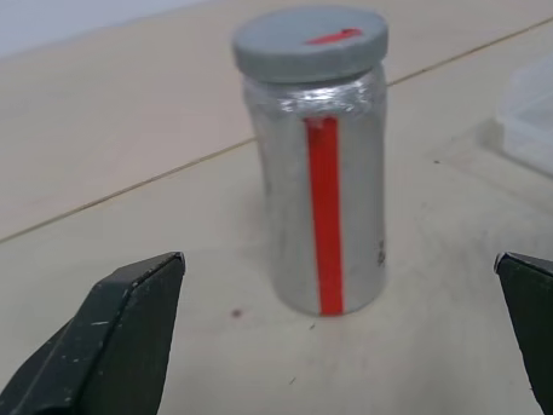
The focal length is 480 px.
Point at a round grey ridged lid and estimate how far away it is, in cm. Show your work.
Location: (309, 42)
Edges: (234, 49), (387, 38)
Size in pixels = sqrt((387 - 234)^2 + (49 - 38)^2) = 153 px
Physical size: about 4.7 cm
Depth = focal length * physical size / size in pixels = 480 * 4.7 / 153 = 14.7 cm
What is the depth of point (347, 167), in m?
0.158
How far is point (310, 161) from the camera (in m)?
0.155
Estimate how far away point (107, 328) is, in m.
0.067
